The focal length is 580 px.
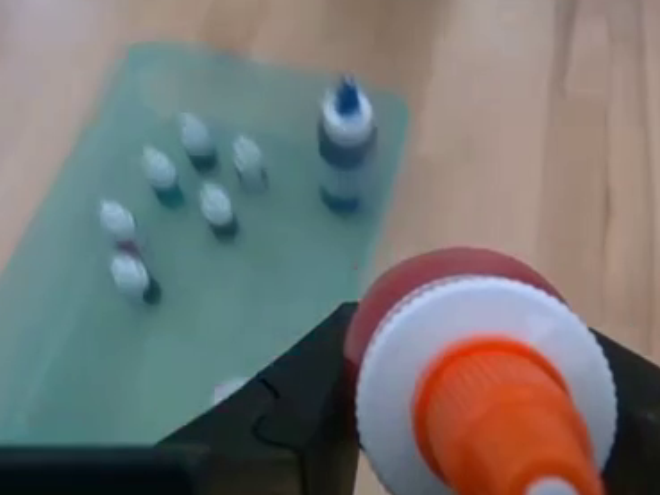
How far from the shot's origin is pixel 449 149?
0.424 m

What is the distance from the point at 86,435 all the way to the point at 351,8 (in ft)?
1.219

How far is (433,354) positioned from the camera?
0.066m

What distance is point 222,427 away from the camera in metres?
0.066

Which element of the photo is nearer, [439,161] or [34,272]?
[34,272]

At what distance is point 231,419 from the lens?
0.068 m

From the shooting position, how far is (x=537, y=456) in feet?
0.152

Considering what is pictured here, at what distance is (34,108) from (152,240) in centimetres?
14.4

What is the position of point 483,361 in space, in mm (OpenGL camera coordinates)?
(16, -12, -61)

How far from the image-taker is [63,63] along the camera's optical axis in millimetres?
457

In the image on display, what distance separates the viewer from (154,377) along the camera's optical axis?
1.161 ft

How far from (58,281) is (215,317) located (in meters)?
0.102

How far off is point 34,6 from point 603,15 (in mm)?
469

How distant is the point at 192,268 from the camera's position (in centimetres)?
38.5

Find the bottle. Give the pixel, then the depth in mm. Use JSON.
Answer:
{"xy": [476, 401], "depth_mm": 56}

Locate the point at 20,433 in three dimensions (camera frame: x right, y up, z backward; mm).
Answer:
(-172, -104, -341)

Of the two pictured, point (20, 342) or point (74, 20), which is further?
point (74, 20)

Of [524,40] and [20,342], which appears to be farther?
[524,40]
